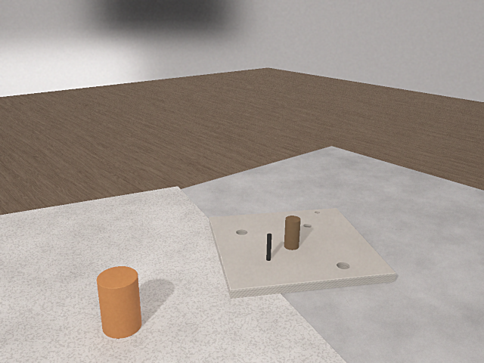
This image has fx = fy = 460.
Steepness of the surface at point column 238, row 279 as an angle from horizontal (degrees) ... 0
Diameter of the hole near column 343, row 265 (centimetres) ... 1.3
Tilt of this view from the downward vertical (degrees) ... 69
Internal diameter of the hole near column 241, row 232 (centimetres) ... 1.3
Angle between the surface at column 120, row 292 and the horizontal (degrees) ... 90
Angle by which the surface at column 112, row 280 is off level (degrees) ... 0
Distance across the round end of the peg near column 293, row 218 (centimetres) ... 1.6
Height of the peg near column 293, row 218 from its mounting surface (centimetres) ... 3.2
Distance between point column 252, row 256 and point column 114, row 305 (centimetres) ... 15.7
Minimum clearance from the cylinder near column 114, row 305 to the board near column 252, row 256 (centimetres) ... 8.0
